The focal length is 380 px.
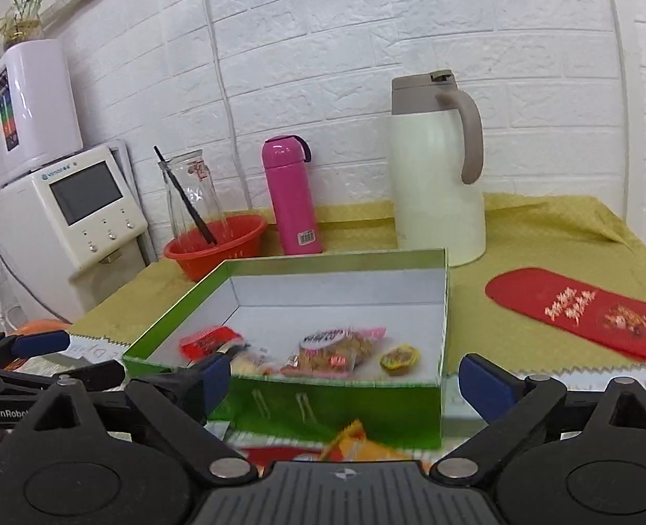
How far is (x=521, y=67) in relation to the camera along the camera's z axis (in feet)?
1.522

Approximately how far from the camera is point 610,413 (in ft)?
0.198

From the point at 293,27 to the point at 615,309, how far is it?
2.008 feet

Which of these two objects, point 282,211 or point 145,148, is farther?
point 145,148

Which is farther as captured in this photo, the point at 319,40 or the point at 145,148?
the point at 145,148

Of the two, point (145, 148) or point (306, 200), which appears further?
point (145, 148)

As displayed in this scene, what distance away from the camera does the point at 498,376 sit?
0.097 meters

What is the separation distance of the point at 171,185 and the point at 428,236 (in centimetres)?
41.0

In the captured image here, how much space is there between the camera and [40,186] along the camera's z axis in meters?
0.596

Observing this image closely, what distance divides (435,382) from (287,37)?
578 mm

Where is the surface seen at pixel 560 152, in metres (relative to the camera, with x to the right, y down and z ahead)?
(0.361, -0.169, 0.496)

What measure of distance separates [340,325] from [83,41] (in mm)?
891

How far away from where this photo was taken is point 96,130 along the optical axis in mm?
786

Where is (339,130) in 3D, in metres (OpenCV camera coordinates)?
(0.026, -0.216, 0.609)

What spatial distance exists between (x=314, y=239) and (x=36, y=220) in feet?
1.881

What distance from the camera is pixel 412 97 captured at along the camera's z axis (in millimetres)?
451

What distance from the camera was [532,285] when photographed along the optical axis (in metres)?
0.411

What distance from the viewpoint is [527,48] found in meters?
0.448

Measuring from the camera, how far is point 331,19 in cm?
52.8

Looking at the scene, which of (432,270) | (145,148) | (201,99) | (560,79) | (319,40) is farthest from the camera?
(145,148)

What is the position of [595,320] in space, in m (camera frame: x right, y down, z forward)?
(0.277, 0.061, 0.322)

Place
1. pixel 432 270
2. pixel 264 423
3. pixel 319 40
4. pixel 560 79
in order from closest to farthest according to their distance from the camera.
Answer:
pixel 264 423 < pixel 432 270 < pixel 560 79 < pixel 319 40

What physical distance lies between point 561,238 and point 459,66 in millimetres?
302
